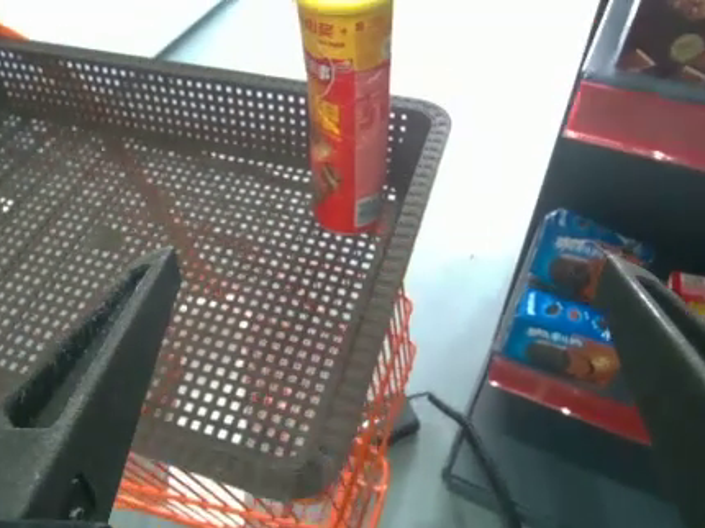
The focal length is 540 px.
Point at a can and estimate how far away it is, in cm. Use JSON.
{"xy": [346, 25], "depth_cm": 33.4}
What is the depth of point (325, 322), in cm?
43.5
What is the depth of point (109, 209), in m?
0.516
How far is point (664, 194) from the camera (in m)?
0.664
